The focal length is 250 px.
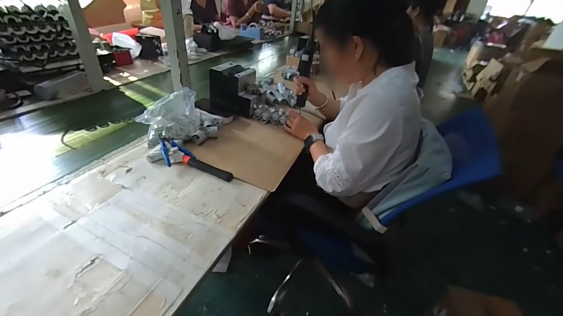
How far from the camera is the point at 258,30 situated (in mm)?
2139

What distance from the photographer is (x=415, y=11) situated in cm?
178.1

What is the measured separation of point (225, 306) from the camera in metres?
1.109

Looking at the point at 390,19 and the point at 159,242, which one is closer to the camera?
the point at 159,242

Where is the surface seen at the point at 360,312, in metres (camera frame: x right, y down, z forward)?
(0.342, 0.672, 1.087)

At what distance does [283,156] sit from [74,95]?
2.971 feet

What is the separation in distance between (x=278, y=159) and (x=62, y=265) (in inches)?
20.42

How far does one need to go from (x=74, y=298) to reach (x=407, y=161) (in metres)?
0.746

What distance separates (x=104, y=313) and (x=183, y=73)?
2.163 feet

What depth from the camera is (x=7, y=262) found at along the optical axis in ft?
1.415

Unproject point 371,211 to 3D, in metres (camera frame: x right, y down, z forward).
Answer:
(0.254, 0.150, 0.701)

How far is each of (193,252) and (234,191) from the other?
183mm

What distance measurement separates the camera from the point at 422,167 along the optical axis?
0.595m

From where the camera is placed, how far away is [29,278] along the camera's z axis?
0.414 meters

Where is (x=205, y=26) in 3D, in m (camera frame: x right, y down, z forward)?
(-0.505, -0.872, 1.662)

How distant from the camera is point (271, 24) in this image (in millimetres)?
2511

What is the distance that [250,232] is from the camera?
1.332m

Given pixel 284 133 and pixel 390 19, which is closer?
pixel 390 19

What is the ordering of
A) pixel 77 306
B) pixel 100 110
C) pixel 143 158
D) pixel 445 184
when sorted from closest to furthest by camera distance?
pixel 77 306
pixel 445 184
pixel 143 158
pixel 100 110

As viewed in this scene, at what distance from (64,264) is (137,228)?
12.1cm

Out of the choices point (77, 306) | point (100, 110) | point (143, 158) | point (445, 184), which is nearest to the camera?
point (77, 306)

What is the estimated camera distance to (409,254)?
124.1 centimetres

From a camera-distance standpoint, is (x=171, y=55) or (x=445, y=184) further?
(x=171, y=55)
